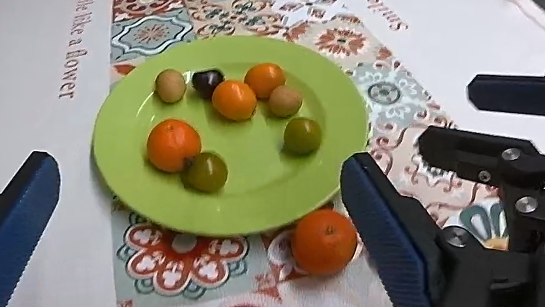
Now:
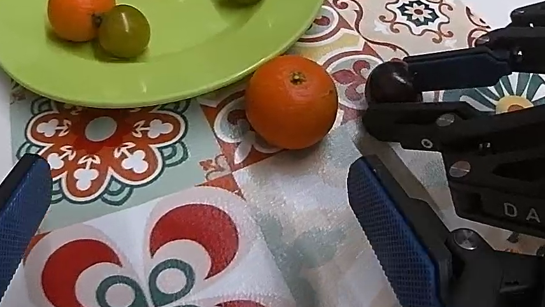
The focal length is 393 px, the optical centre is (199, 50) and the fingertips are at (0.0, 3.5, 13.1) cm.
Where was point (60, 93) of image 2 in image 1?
[155, 215]
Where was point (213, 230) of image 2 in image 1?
out of view
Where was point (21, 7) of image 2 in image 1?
[120, 130]
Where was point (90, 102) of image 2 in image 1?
[178, 226]
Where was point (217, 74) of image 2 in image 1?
[274, 216]
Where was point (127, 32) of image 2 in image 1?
[210, 175]
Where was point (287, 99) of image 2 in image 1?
[320, 243]
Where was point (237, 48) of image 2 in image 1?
[291, 194]
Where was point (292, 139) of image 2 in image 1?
[320, 268]
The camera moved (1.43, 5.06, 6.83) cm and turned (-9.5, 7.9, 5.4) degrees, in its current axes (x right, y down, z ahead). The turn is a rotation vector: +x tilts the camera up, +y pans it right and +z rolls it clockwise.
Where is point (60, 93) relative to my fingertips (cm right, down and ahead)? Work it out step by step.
Match in image 1: (155, 215)
Lens distortion: too large to triangulate
Depth ≈ 17.5 cm
Right of the camera ≈ -6.6 cm
Down from the camera ≈ 2.0 cm
Offset = (right, down, depth) − fingertips = (-6.6, 2.0, 17.5) − (0.0, 3.5, 13.1) = (-6.6, -1.5, 4.4) cm
Would closing now pinch that exact spot? no
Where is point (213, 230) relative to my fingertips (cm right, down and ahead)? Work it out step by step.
Match in image 1: out of view, so can't triangulate
Depth ≈ 14.4 cm
Right of the camera ≈ 0.5 cm
Down from the camera ≈ 7.1 cm
Offset = (right, down, depth) − fingertips = (0.5, 7.1, 14.4) − (0.0, 3.5, 13.1) = (0.5, 3.6, 1.3) cm
Would closing now pinch that exact spot? no
